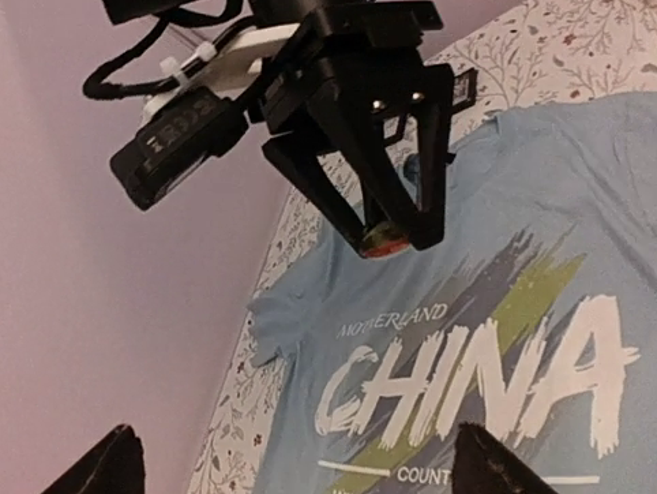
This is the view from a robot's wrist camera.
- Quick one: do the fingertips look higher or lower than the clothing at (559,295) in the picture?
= lower
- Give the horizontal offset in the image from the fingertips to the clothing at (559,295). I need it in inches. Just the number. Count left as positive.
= -8.2
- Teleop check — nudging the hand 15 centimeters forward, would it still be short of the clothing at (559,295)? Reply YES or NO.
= YES
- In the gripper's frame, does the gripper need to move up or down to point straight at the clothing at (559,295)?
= down
